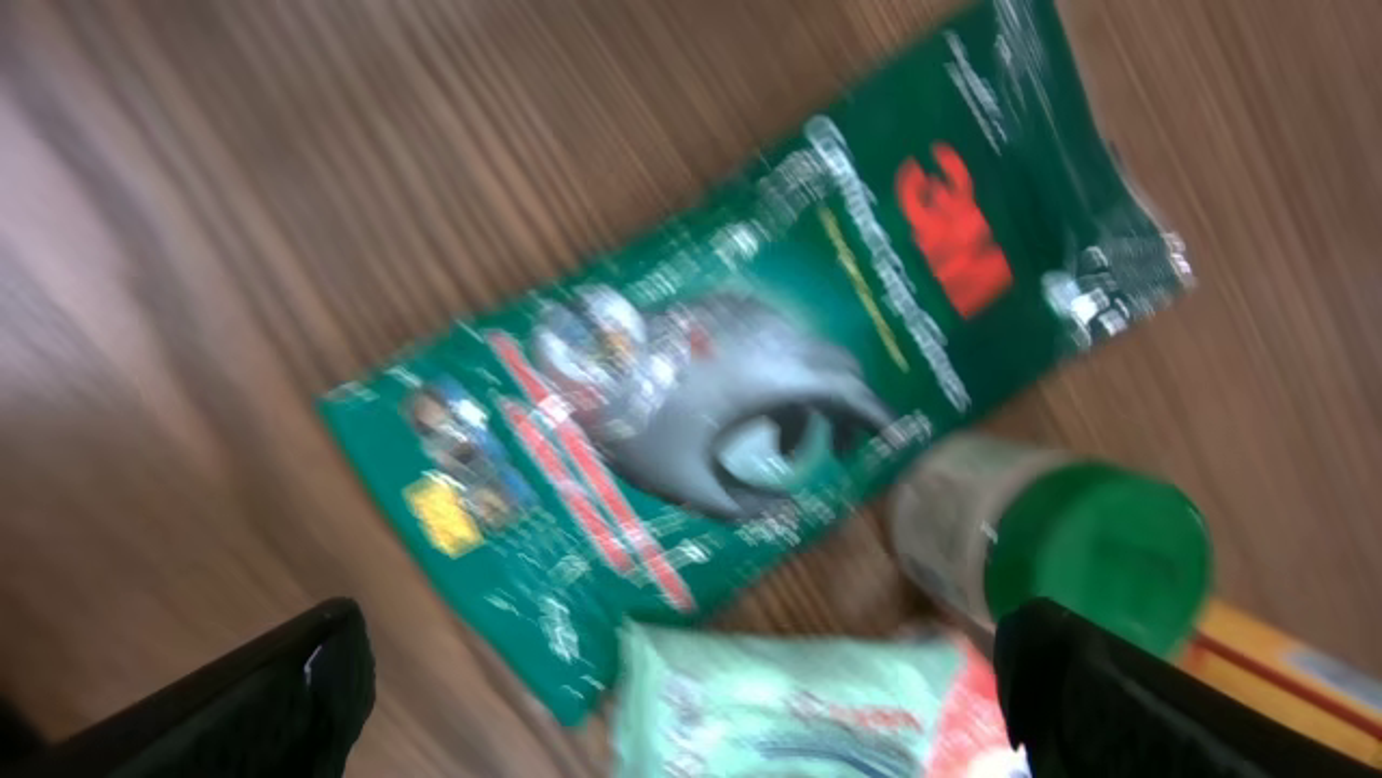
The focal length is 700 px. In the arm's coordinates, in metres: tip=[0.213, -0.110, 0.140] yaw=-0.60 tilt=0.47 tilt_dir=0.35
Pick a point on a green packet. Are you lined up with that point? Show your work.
Green packet: at (640, 428)
Spot straight below the gripper: (570, 460)
Offset right in the picture ≈ 0.023 m
Offset up in the picture ≈ 0.009 m
Picture right, in the arm's axes = (cos(yaw), sin(yaw)) = (cos(-0.60), sin(-0.60)) = (0.825, -0.565)
Picture up, in the arm's axes = (-sin(yaw), cos(yaw)) = (0.565, 0.825)
Move = offset right * picture right + offset up * picture up = 0.023 * (0.825, -0.565) + 0.009 * (0.565, 0.825) = (0.024, -0.006) m
New position = tip + move = (0.213, -0.110) + (0.024, -0.006) = (0.237, -0.116) m
Length of the move = sqrt(0.024^2 + (-0.006)^2) = 0.025 m
Lined up (within 0.02 m)? 0.025 >= 0.02, so no
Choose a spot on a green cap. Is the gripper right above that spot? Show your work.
Green cap: at (1102, 543)
Spot straight below the gripper: (570, 460)
Offset right in the picture ≈ 0.145 m
Offset up in the picture ≈ -0.019 m
Picture right, in the arm's axes = (cos(yaw), sin(yaw)) = (cos(-0.60), sin(-0.60)) = (0.825, -0.565)
Picture up, in the arm's axes = (-sin(yaw), cos(yaw)) = (0.565, 0.825)
Move = offset right * picture right + offset up * picture up = 0.145 * (0.825, -0.565) + (-0.019) * (0.565, 0.825) = (0.109, -0.098) m
New position = tip + move = (0.213, -0.110) + (0.109, -0.098) = (0.322, -0.208) m
Length of the move = sqrt(0.109^2 + (-0.098)^2) = 0.147 m
Lined up (within 0.02 m)? 0.147 >= 0.02, so no
